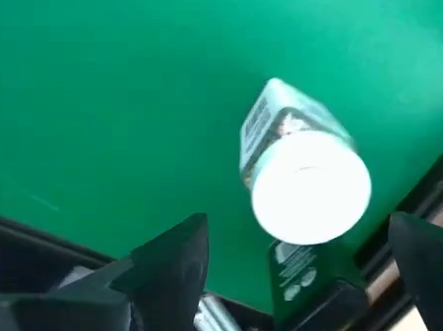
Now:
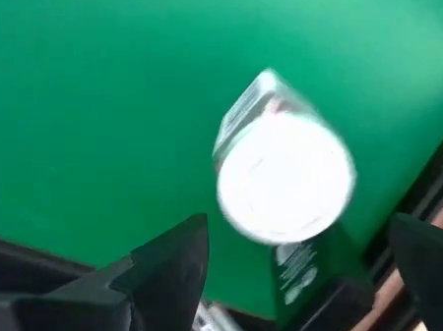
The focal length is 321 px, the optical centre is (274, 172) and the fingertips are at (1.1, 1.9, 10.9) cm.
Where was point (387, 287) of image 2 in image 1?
[377, 283]
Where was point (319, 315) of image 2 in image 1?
[316, 315]
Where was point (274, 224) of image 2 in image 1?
[293, 230]
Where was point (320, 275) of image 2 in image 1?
[319, 277]
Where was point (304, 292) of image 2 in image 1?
[303, 291]
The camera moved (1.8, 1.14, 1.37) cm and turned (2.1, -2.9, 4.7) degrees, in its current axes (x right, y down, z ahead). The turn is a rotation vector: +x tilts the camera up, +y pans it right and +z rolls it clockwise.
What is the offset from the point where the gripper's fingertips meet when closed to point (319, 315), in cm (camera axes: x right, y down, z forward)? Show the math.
Match in image 1: (316, 315)
Lens distortion: small
With the camera's turn undone = (316, 315) rotated by (-2.1, 2.9, -4.7) degrees = (346, 326)
Disparity in x = 346 − 319 = 27 px
Pixels from centre = 346 − 274 = 72 px
Depth = (focal length × move right − pixels from centre × move ahead) / disparity = (321 × 1.8 − 72 × 1.37) / 27 = (577.8 − 98.64) / 27 = 479.16 / 27 = 17.7 cm
Right of the camera = (x − centre x) × depth / focal length = (319 − 274) × 17.7 / 321 = 2.5 cm
Down from the camera = (y − centre y) × depth / focal length = (315 − 172) × 17.7 / 321 = 7.9 cm
Offset = (right, down, depth) − fingertips = (2.5, 7.9, 17.7) − (1.1, 1.9, 10.9) = (1.4, 6.0, 6.8) cm
Between the fingers? no
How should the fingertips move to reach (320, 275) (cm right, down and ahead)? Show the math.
Match in image 1: (319, 277)
Lens distortion: small
With the camera's turn undone = (319, 277) rotated by (-2.1, 2.9, -4.7) degrees = (346, 286)
Disparity in x = 346 − 320 = 26 px
Pixels from centre = 346 − 274 = 72 px
Depth = (focal length × move right − pixels from centre × move ahead) / disparity = (321 × 1.8 − 72 × 1.37) / 26 = (577.8 − 98.64) / 26 = 479.16 / 26 = 18.4 cm
Right of the camera = (x − centre x) × depth / focal length = (320 − 274) × 18.4 / 321 = 2.6 cm
Down from the camera = (y − centre y) × depth / focal length = (275 − 172) × 18.4 / 321 = 5.9 cm
Offset = (right, down, depth) − fingertips = (2.6, 5.9, 18.4) − (1.1, 1.9, 10.9) = (1.5, 4.0, 7.5) cm
Between the fingers? no
